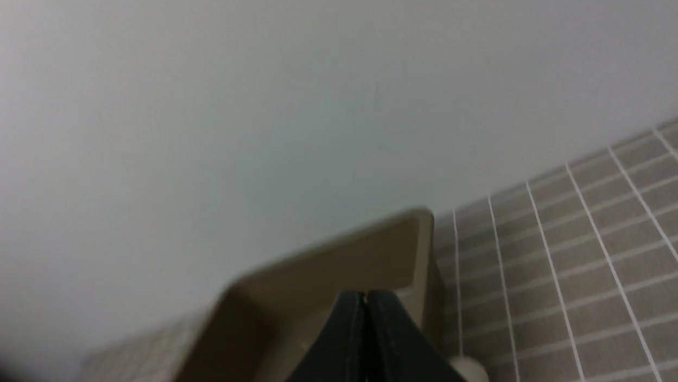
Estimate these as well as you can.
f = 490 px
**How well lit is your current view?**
Dim, with dark shadows at lower left

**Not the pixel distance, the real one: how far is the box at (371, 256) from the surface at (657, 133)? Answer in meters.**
Around 0.327m.

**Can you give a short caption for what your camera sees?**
A dark gripper reaches toward an open brown box on a checked surface, with a plain grey background behind.

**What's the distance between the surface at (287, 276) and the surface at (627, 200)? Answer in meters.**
Around 0.370m.

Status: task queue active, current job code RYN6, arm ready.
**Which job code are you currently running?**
RYN6

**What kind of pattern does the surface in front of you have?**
It is a greyish-brown surface with a grid of pale lines.

